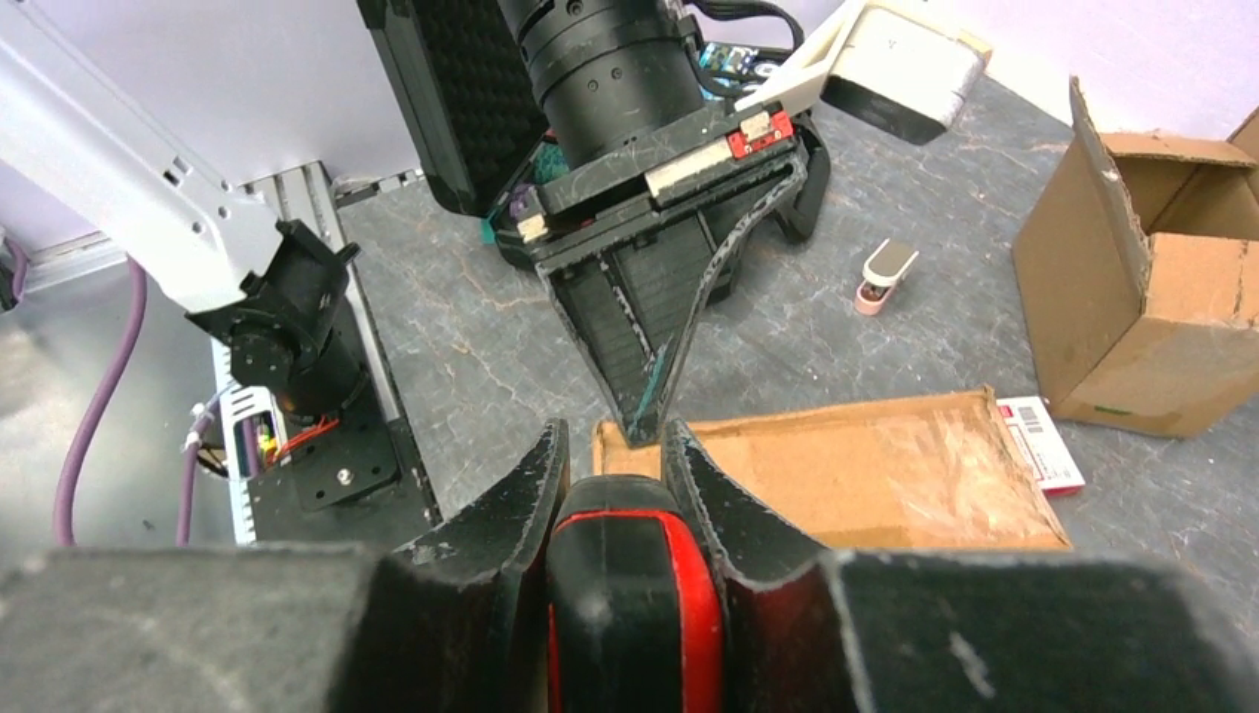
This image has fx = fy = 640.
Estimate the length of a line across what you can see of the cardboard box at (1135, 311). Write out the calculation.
True size ≈ 20.2 cm
Endpoints: (1135, 134), (1135, 430)
Apparent size = 430 − 134 = 296 px
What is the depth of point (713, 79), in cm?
63.0
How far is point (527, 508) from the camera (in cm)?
9.1
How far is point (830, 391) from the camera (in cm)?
48.2
